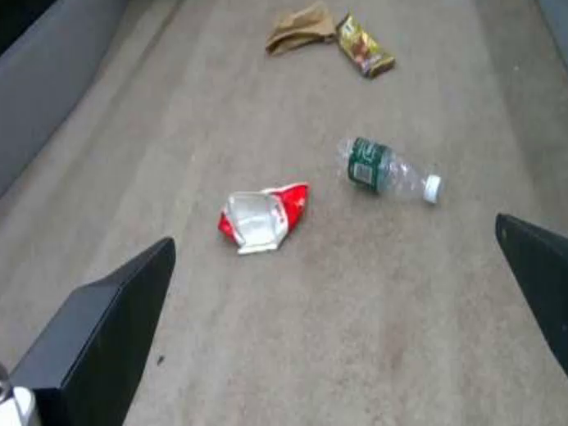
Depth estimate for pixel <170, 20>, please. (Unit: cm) 140.0 centimeters.
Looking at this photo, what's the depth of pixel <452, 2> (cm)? 99.4 centimeters.
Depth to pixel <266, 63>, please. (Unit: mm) 1053 millimeters.
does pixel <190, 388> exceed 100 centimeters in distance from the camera No.
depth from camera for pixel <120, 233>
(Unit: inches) 31.9 inches.
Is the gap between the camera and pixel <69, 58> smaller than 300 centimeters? Yes.
